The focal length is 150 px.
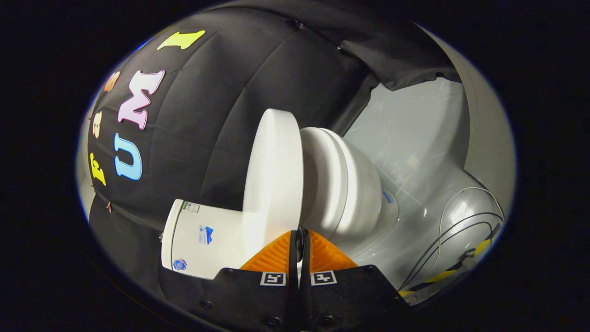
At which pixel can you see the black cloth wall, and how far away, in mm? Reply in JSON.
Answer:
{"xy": [221, 115], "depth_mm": 595}

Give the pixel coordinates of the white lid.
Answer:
(271, 175)

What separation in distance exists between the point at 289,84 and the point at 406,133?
681mm

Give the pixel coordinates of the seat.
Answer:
[325,180]

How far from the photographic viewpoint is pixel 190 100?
47.7 cm

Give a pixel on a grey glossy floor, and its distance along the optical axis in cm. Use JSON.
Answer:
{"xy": [415, 157], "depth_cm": 53.5}

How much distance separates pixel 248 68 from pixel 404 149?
2.916 ft

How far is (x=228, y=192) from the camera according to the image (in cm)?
81.7

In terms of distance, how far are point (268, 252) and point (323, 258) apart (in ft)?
0.15

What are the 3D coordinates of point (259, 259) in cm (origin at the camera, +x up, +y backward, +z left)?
(-8.1, -9.1, 3.1)

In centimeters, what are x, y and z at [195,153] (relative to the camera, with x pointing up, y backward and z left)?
(9.0, -62.5, 53.4)

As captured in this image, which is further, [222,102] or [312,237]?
[222,102]

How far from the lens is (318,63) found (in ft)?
2.04

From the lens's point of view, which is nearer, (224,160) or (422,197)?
(422,197)

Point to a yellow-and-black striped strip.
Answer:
(442, 276)

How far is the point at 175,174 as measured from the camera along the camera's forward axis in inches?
24.15

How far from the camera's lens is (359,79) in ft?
2.55

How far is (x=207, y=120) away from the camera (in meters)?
0.57

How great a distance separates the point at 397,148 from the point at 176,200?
3.569ft

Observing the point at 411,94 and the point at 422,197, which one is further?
the point at 411,94

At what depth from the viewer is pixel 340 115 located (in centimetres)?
95.2

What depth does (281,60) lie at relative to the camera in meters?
0.55
